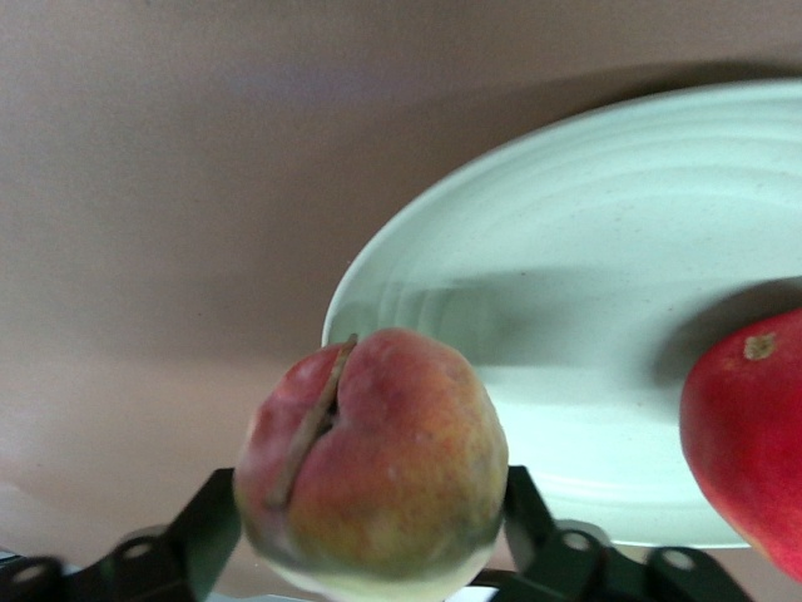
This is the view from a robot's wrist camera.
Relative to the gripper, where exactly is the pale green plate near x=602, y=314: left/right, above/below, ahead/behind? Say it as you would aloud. seventy-seven millimetres to the right, then fifty-six millimetres up, then four millimetres forward
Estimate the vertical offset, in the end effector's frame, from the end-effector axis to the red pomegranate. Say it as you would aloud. twenty-nine millimetres up
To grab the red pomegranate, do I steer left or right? right
